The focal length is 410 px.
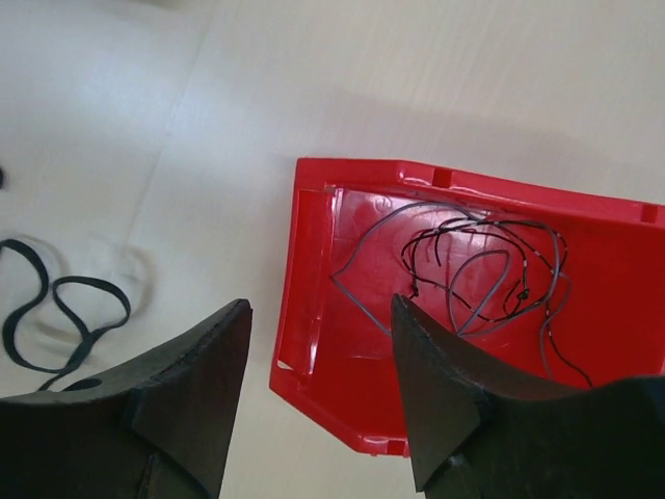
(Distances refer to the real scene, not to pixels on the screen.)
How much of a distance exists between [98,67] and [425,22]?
0.580 feet

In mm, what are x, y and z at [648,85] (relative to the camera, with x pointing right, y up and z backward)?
(189, 100, -244)

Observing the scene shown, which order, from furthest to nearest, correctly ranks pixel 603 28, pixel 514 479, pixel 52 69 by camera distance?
pixel 603 28
pixel 52 69
pixel 514 479

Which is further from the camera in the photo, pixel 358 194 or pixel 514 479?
pixel 358 194

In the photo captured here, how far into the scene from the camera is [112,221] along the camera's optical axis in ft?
0.738

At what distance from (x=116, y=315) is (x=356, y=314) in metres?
0.139

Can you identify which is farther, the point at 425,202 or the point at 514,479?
the point at 425,202

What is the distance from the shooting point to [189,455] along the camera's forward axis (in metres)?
0.086

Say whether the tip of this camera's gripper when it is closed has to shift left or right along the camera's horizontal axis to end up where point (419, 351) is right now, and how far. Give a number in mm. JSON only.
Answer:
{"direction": "right", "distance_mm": 26}

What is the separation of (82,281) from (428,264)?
0.198 meters

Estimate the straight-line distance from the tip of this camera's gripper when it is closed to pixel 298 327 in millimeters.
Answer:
58

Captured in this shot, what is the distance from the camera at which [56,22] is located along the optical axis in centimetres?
20.6

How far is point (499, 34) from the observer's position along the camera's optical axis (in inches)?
9.06

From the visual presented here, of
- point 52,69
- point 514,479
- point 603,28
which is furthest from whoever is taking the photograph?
point 603,28

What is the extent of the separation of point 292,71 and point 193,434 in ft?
0.630

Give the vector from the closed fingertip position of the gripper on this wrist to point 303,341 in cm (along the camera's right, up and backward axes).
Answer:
(-1.0, -2.5, -5.3)

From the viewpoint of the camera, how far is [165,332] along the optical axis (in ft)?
0.781

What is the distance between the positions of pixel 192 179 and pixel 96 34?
0.283ft

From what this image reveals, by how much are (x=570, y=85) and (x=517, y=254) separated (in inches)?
4.07

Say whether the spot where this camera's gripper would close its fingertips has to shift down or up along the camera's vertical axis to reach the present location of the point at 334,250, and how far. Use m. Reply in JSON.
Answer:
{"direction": "up", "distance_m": 0.021}

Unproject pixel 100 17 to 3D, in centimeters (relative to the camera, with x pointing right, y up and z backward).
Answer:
(-12.0, 12.1, -20.8)

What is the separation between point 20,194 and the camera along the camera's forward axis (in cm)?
21.8

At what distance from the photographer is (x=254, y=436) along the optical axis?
254 millimetres

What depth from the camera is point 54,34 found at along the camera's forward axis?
20.7 cm

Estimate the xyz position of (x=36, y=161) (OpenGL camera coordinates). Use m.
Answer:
(-0.158, 0.048, -0.216)

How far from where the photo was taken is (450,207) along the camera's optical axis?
0.241 m

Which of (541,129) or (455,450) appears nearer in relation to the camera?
(455,450)
